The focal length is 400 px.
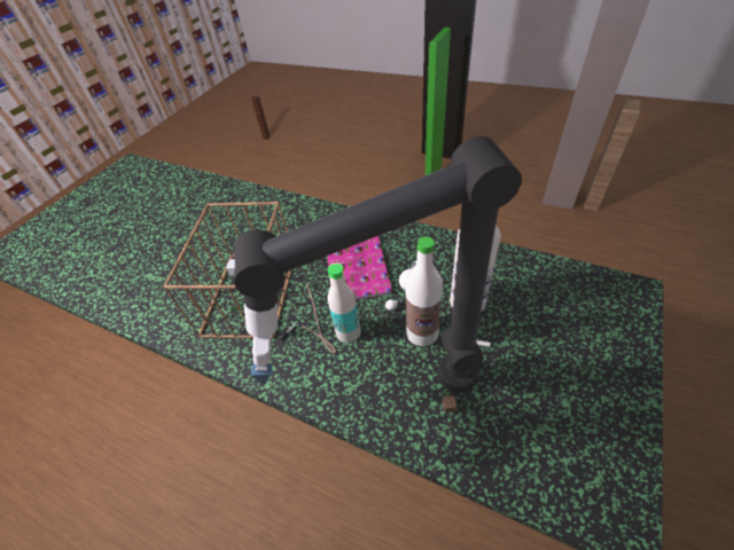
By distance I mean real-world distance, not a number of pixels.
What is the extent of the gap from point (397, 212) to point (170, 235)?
1052mm

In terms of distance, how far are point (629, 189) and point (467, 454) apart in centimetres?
229.6

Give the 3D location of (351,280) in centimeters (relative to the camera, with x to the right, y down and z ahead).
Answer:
(-4.2, 1.4, 109.4)

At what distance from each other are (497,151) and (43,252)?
145.2 centimetres

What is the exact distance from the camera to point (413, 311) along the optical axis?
0.867 m

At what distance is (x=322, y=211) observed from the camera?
1325 millimetres

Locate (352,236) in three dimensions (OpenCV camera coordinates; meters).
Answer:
(-0.018, -0.049, 0.512)

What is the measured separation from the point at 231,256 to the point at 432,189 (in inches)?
34.04

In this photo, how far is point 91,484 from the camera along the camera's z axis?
1518mm

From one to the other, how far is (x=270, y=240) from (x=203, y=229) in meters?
0.877

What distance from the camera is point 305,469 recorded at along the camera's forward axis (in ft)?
4.896

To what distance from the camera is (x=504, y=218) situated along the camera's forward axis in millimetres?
2330

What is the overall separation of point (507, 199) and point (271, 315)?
36.3 centimetres

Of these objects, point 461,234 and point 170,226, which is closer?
point 461,234

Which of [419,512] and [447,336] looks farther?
[419,512]

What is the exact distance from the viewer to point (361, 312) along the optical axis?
1035 millimetres

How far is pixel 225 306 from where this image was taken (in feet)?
3.558

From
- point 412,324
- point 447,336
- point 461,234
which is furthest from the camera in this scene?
point 412,324

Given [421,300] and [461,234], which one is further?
[421,300]

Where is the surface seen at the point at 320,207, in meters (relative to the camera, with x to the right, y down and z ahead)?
(-0.154, -0.223, 1.338)

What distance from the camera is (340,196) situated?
8.515ft

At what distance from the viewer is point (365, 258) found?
114.6 centimetres

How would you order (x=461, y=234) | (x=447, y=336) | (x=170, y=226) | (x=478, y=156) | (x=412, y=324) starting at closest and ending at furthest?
(x=478, y=156) → (x=461, y=234) → (x=447, y=336) → (x=412, y=324) → (x=170, y=226)
